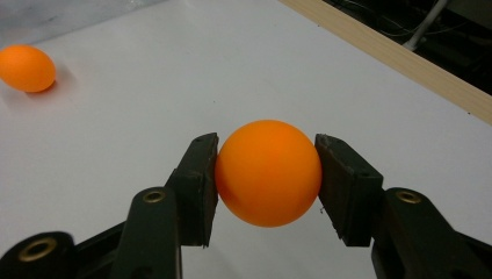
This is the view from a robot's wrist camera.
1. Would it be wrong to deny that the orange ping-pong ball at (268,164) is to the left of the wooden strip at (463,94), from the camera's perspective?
yes
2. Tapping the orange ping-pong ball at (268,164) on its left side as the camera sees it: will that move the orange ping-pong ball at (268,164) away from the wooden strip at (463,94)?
no
